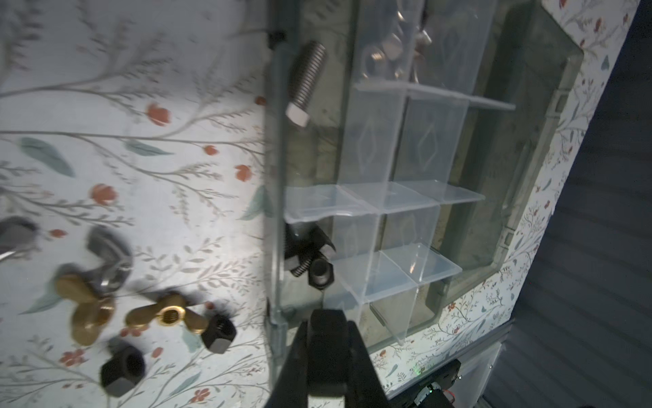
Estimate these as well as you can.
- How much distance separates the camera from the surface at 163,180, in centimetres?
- Approximately 14.2 centimetres.
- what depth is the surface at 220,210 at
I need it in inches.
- 6.5 inches.
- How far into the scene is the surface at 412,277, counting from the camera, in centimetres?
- It's about 21.1 centimetres away.
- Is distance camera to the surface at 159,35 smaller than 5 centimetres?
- no
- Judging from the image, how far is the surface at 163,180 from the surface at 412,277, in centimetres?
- approx 20.8 centimetres
